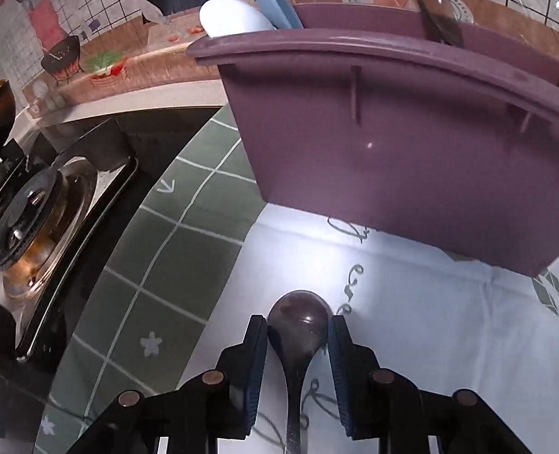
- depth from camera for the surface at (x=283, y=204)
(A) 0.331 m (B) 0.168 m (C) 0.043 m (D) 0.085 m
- B
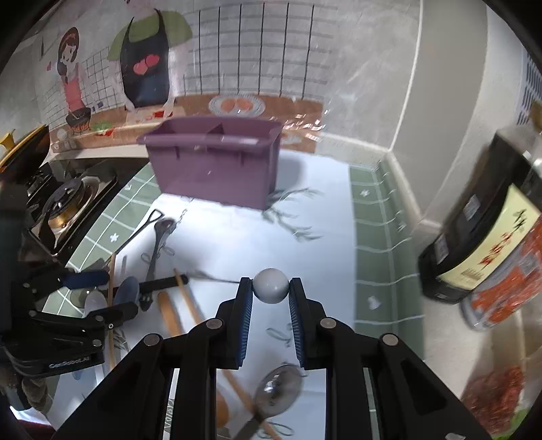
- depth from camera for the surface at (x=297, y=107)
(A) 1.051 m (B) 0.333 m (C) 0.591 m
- B
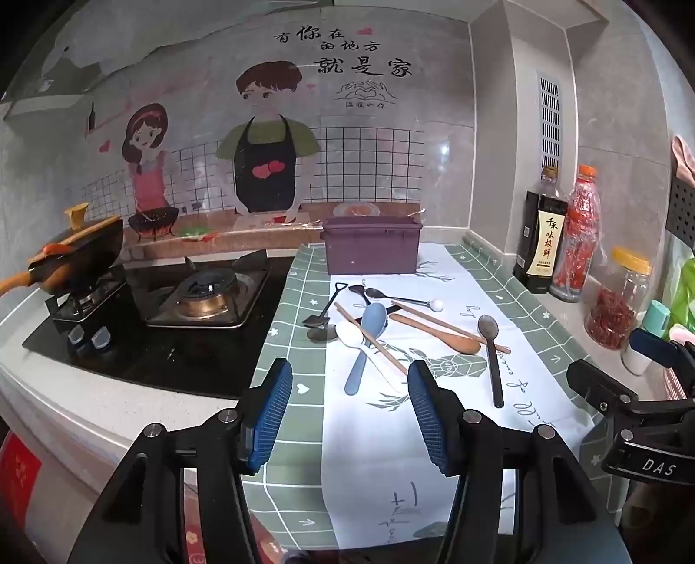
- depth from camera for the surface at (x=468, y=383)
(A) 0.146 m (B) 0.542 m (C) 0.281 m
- C
